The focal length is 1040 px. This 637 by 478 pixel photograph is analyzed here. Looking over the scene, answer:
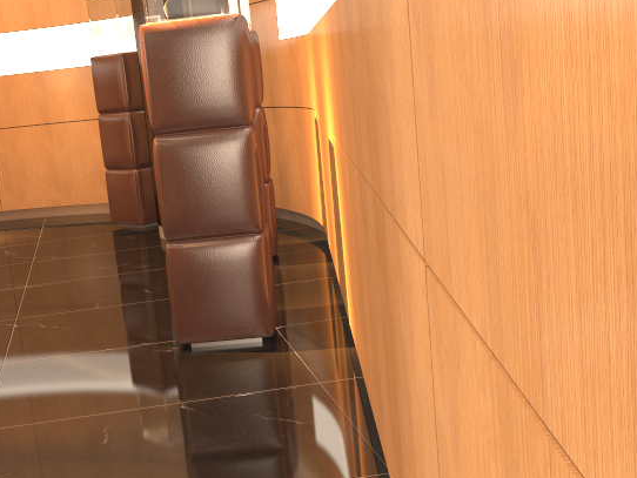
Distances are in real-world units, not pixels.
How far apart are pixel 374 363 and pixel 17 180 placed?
26.1 feet

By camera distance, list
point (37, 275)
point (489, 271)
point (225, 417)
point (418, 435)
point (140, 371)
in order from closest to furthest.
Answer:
point (489, 271), point (418, 435), point (225, 417), point (140, 371), point (37, 275)

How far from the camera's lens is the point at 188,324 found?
4.79 m

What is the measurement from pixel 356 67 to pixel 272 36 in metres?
5.64

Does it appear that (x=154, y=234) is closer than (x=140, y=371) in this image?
No

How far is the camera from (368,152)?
2.64 meters

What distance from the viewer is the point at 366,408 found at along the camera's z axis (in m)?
3.83

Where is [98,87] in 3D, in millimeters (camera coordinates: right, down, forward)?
(-1907, -1313, 8964)

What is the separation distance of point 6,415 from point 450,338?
3.06 meters

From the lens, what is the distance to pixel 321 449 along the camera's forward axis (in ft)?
11.3

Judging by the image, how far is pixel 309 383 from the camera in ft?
13.7

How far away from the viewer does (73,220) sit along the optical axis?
32.8 feet

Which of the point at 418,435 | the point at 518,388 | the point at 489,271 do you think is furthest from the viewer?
the point at 418,435

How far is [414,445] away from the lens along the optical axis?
2.11 meters

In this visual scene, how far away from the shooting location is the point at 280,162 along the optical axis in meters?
8.52

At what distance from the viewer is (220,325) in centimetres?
479

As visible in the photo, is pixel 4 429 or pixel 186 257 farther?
pixel 186 257

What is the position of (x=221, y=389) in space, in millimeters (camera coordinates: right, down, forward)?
(-394, 612, 4199)

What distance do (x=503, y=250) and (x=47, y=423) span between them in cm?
324

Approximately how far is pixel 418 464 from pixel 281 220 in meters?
6.71

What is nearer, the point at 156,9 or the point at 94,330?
the point at 156,9

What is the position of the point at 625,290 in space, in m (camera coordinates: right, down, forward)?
(0.19, 0.03, 0.65)

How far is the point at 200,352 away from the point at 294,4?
12.0 ft
